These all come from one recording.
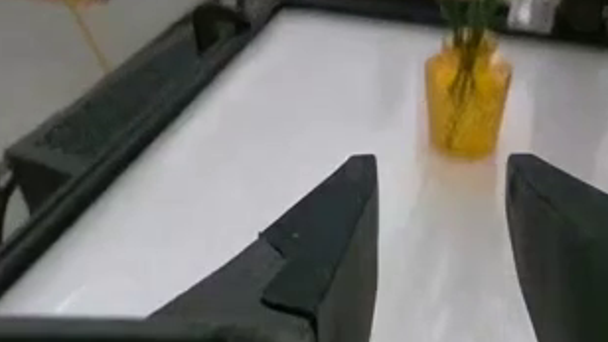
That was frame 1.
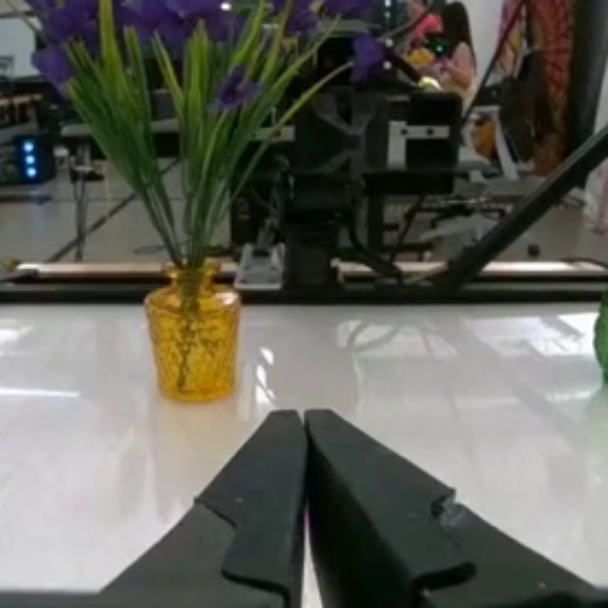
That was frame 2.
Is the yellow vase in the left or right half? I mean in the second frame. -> left
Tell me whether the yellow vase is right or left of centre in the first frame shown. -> right
